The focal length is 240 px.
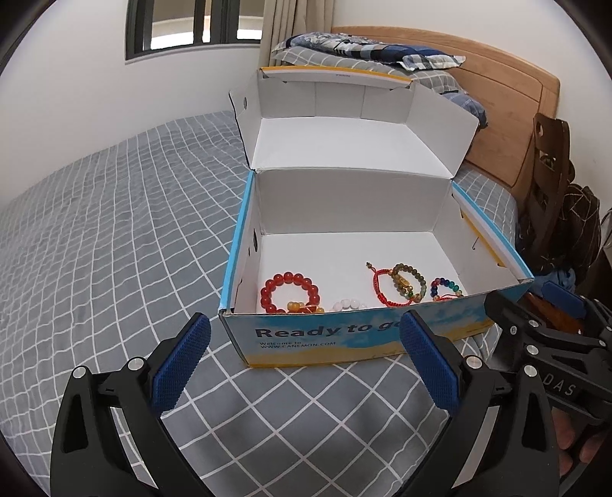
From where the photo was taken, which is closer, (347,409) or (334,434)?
(334,434)

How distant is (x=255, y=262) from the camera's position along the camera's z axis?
29.8 cm

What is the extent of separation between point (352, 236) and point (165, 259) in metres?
0.309

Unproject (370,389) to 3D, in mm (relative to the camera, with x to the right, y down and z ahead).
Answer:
(68, 142, 204)

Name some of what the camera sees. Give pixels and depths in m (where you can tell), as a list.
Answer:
- red cord bracelet (379, 285)
- multicoloured bead bracelet (445, 287)
- olive bead bracelet (408, 281)
- open white cardboard box (344, 206): 0.361 m
- red bead bracelet (289, 292)
- white bead bracelet (349, 304)

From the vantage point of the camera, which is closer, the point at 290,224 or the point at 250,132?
the point at 250,132

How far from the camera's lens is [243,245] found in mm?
216

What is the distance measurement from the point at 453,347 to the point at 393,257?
29.8cm

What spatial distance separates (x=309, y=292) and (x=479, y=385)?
25.4cm

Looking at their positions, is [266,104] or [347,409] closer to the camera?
[347,409]

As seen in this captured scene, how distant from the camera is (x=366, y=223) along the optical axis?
386 millimetres

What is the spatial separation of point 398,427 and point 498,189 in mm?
845

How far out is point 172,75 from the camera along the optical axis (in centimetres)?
71.9

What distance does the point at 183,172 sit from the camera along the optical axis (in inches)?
23.70

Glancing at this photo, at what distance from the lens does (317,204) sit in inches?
13.97

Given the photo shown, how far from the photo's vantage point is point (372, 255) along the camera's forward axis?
1.175ft

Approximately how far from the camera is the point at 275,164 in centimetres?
31.3

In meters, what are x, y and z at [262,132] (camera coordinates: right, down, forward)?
(-0.077, -0.218, 0.391)
